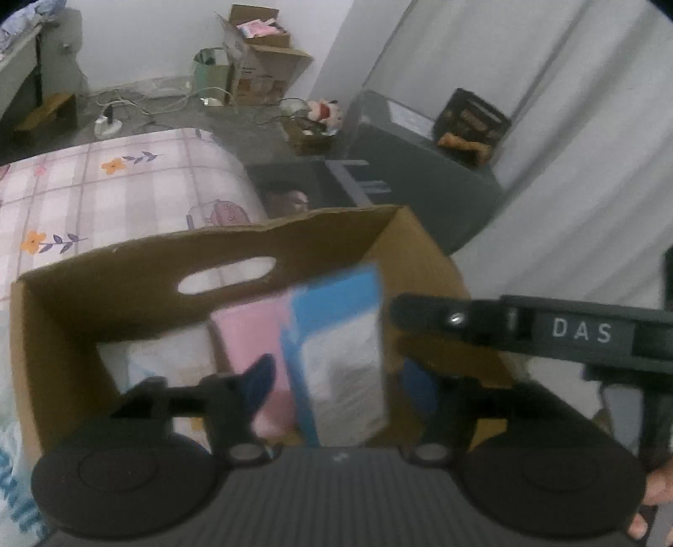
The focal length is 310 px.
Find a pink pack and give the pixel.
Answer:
[257,333]

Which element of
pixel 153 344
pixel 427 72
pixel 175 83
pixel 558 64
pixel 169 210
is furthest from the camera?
pixel 175 83

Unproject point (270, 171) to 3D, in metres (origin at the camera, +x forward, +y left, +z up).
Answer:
(0.461, 0.110, 0.178)

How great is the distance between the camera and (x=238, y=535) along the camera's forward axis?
3.6 cm

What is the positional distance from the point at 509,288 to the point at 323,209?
3.535 feet

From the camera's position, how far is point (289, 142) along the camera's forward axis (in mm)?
1261

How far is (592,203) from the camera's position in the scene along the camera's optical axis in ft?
2.347

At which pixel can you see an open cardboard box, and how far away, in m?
(126, 269), 0.151 m

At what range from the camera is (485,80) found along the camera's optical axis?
0.918 m

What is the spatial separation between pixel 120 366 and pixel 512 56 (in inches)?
53.05

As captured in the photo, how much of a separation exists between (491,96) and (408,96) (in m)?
0.392

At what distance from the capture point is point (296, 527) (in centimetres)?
3.9

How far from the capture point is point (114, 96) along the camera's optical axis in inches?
40.37

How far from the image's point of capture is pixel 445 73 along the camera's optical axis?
1.021m

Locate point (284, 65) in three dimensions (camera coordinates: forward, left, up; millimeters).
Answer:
(1198, 266, 1037)

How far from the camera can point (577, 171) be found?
2.382 feet

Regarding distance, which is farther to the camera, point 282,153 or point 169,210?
point 282,153

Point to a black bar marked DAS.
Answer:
[581,333]

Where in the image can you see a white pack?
(168, 358)

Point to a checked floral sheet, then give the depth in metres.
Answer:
[105,189], 0.270 metres

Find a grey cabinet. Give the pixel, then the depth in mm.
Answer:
[421,185], 946 mm

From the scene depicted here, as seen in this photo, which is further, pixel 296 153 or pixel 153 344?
pixel 296 153

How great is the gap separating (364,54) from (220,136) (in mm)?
761
